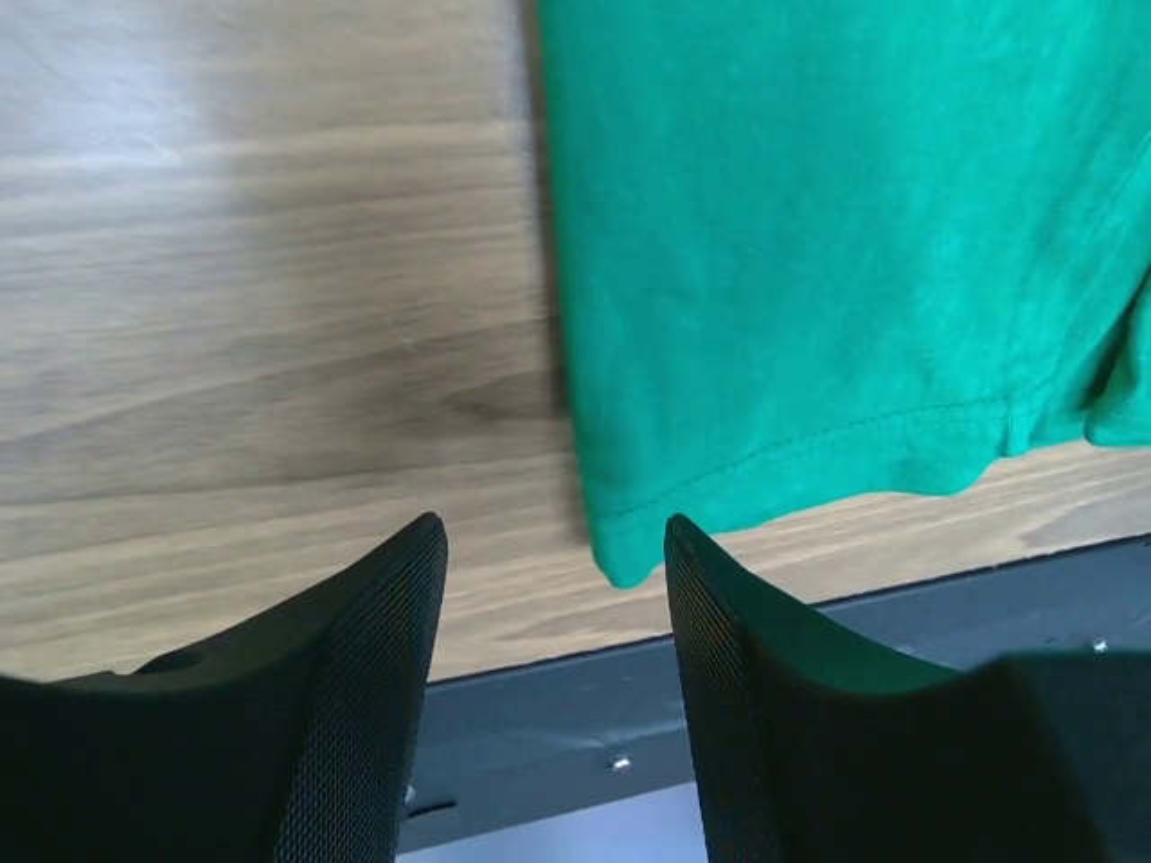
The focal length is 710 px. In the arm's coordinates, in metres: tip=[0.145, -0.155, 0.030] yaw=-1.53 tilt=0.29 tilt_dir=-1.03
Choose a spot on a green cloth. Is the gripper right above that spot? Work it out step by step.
Green cloth: at (853, 225)
Spot straight below the gripper: (527, 456)
Error right in the picture ≈ 0.068 m
Error up in the picture ≈ 0.051 m
Picture right, in the arm's axes = (cos(yaw), sin(yaw)) = (cos(-1.53), sin(-1.53)) = (0.041, -0.999)
Picture up, in the arm's axes = (-sin(yaw), cos(yaw)) = (0.999, 0.041)
Move = error right · picture right + error up · picture up = 0.068 · (0.041, -0.999) + 0.051 · (0.999, 0.041) = (0.054, -0.066) m
New position = tip + move = (0.145, -0.155) + (0.054, -0.066) = (0.199, -0.221) m
Length of the move = √(0.054² + (-0.066)²) = 0.085 m
Lined up (within 0.02 m)? 0.085 ≥ 0.02, so no
